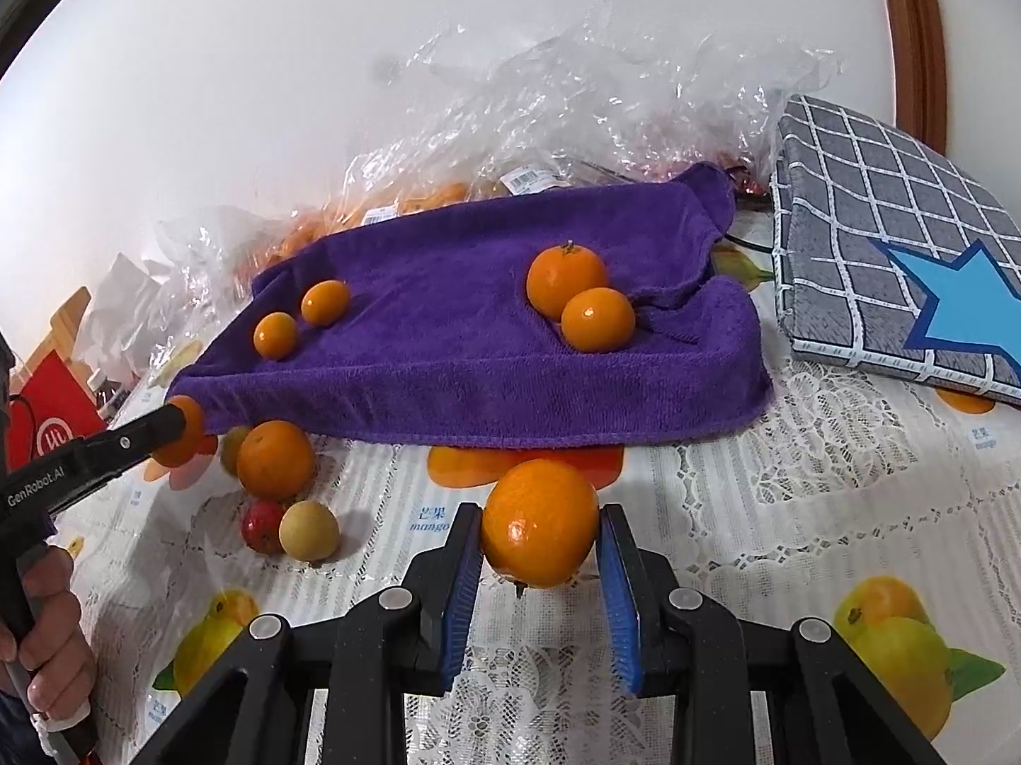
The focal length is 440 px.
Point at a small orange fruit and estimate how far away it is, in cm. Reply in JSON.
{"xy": [565, 269], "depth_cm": 20.8}
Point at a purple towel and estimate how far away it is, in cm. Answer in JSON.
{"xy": [447, 286], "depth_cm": 28.6}
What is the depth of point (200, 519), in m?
0.18
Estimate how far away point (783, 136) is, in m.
0.25
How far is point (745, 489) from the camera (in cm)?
14.2
